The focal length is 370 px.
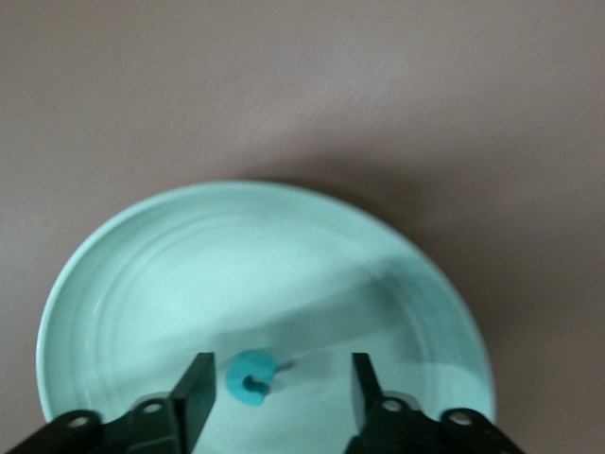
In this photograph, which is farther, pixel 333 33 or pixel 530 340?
pixel 530 340

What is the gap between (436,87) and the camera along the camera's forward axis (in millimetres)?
140

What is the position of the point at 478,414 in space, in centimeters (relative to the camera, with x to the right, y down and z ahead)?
(5.0, 5.3, 10.5)

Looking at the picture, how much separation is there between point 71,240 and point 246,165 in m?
0.094

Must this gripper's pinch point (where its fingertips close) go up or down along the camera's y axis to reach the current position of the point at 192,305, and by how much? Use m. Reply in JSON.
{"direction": "up", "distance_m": 0.028}

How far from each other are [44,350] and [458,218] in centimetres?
18.6

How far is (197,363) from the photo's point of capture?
0.145 m

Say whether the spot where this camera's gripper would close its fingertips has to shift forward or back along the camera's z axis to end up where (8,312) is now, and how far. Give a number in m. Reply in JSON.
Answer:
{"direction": "forward", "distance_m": 0.023}

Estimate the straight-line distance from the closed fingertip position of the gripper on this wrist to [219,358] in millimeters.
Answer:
31

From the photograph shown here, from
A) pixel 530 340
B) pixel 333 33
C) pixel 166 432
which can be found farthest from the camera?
pixel 530 340

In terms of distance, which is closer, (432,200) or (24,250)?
(432,200)

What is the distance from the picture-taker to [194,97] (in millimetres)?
151

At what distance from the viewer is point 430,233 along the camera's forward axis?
154 mm

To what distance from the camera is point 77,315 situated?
0.160 m

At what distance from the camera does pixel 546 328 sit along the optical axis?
158 millimetres

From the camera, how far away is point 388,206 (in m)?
0.153

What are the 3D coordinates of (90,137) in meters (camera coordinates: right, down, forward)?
(-0.095, -0.041, 0.160)

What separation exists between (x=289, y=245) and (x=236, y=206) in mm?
27

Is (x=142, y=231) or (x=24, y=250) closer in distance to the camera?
(x=142, y=231)

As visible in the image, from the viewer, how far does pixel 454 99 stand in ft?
0.461

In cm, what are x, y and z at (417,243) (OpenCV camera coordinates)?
(4.8, 0.5, 15.6)

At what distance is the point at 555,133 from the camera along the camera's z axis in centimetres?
14.0

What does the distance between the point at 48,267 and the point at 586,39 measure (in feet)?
0.813

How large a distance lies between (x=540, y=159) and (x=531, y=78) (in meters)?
0.031

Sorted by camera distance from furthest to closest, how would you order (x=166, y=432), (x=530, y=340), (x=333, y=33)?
(x=530, y=340) → (x=333, y=33) → (x=166, y=432)

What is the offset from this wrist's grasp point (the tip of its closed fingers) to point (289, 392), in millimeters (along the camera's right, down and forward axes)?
(3, 12, 5)

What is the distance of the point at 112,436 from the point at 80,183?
0.111 metres
